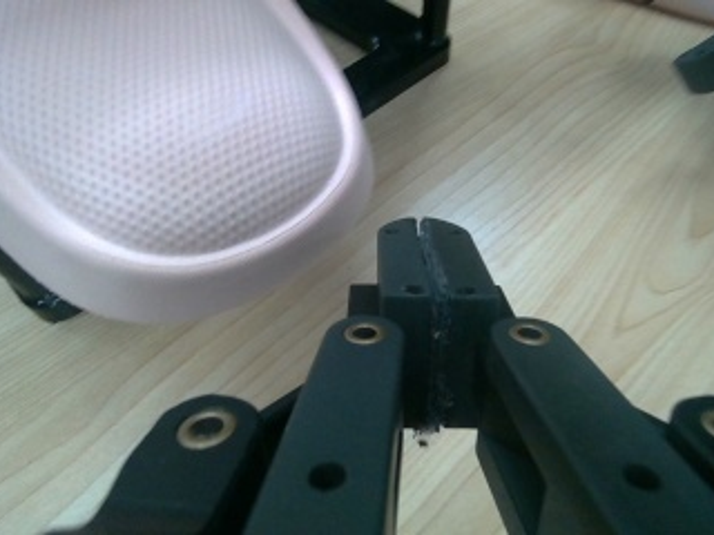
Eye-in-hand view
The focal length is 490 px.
Prompt: Need depth of the spot at (509, 186) from the camera.
Response: 24.8 centimeters.

Prompt: Is the separation between the spot at (590, 455) and the camera under 2 centimeters?
Response: No.

Prompt: what is distance between the spot at (407, 70) and the spot at (128, 324)
Response: 20.1 centimeters.

Prompt: Which is more close to camera, the spot at (128, 324) or the spot at (703, 170)?
Response: The spot at (128, 324).

Prompt: Give an estimate of the distance between the spot at (438, 413) and the spot at (16, 360).
Response: 19.4 centimeters.

Prompt: Checking: how far is the spot at (407, 70) from my camera right now?
Response: 28.2 centimeters.

